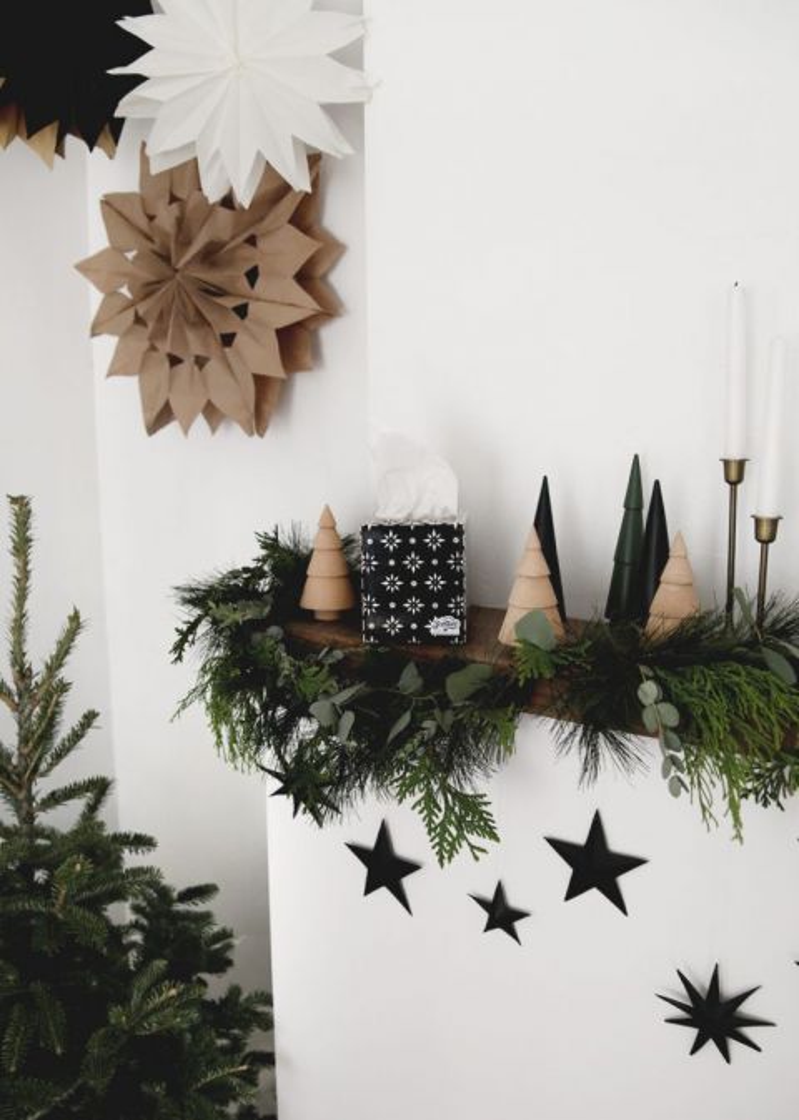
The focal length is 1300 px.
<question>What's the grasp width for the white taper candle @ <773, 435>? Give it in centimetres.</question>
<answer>2cm</answer>
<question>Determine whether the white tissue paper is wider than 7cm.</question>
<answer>Yes</answer>
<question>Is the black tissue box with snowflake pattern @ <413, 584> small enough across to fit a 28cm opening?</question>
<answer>Yes</answer>
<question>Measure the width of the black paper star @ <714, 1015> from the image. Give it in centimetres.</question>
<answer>12cm</answer>
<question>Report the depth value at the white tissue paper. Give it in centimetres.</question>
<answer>146cm</answer>
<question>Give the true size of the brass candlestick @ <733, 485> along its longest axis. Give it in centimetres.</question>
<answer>17cm</answer>
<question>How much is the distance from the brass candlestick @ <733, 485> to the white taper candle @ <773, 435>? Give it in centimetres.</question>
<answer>7cm</answer>
